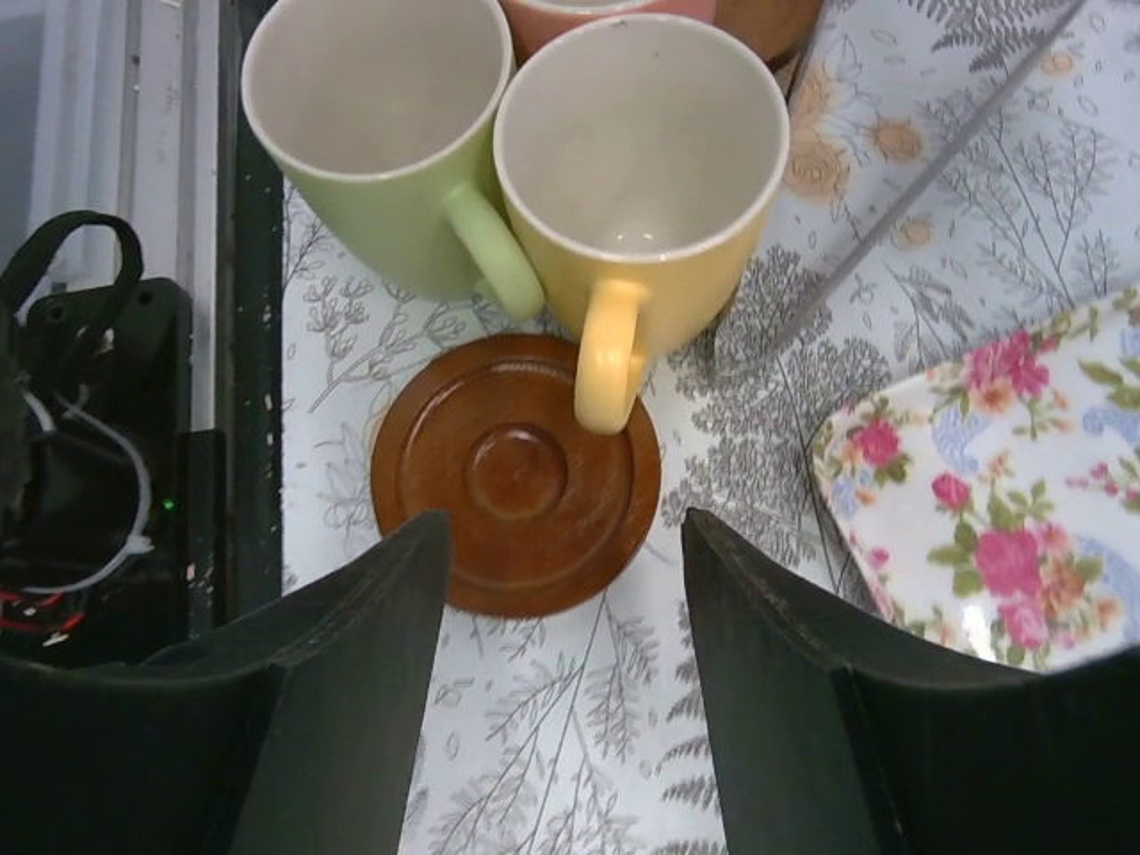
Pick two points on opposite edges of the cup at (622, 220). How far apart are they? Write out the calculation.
Physical size ≈ 7.2 cm
Edges: (527, 253), (782, 167)
Apparent size = √((782 − 527)² + (253 − 167)²) = 269 px
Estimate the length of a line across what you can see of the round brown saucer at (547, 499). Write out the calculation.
Physical size ≈ 10.8 cm
Edges: (421, 373), (615, 577)
Apparent size = √((615 − 421)² + (577 − 373)²) = 282 px
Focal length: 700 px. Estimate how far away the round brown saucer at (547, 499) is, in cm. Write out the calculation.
Distance from the camera = focal length × physical size ÷ apparent size = 700 × 10.8 ÷ 282 = 26.8 cm
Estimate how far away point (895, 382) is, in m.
0.272
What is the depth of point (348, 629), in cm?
8.4
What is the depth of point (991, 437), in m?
0.261
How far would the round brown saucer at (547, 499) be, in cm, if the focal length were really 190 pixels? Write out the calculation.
Distance from the camera = focal length × physical size ÷ apparent size = 190 × 10.8 ÷ 282 = 7.3 cm
